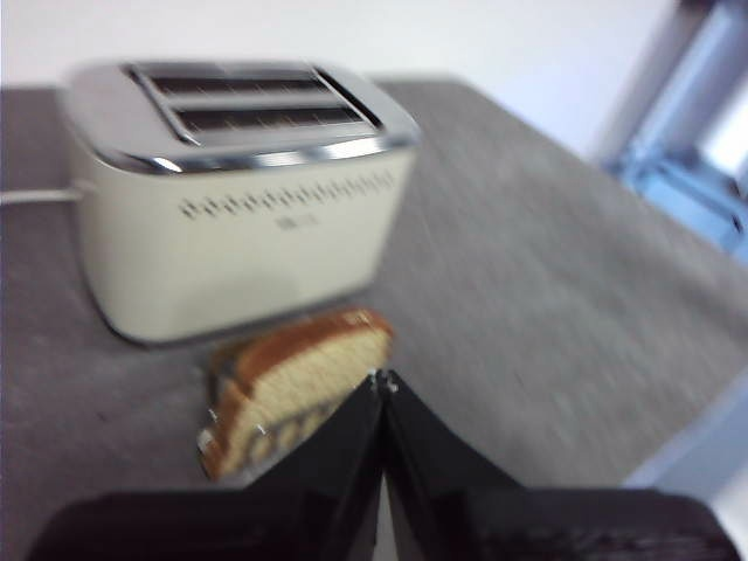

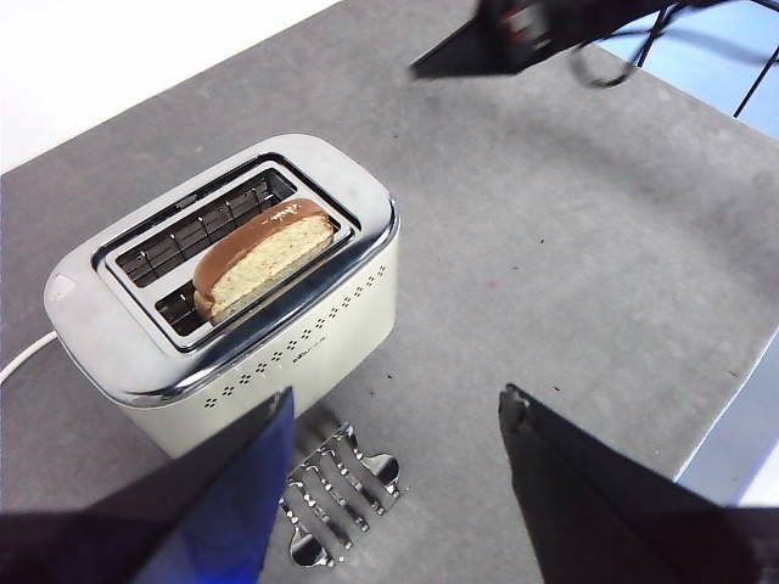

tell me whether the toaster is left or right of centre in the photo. Left.
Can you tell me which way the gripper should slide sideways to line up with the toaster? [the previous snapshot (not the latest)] Left.
